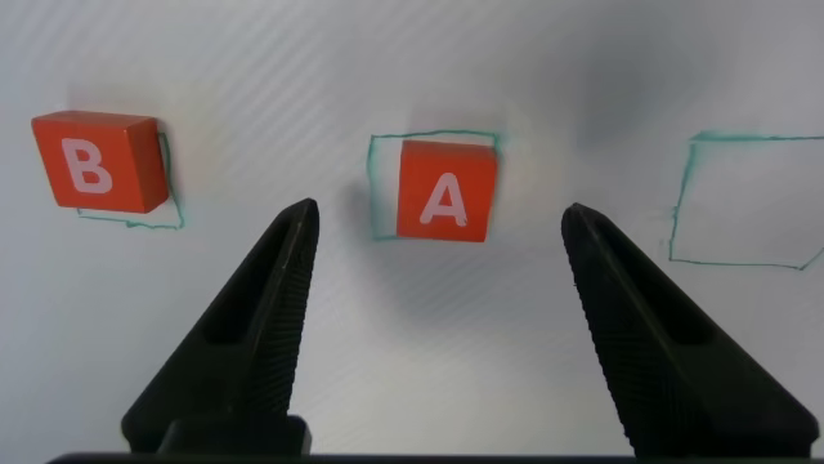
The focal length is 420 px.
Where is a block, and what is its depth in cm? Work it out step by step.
Position in the image: (98, 147)
Opposite edges: (100, 112), (100, 209)
Size in the image = 209 - 112 = 97 px
True size: about 3.1 cm
Distance from the camera = focal length * true size / size in the image = 420 * 3.1 / 97 = 13.4 cm
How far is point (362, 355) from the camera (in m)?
0.181
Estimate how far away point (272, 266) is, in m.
0.106
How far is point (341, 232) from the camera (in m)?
0.155
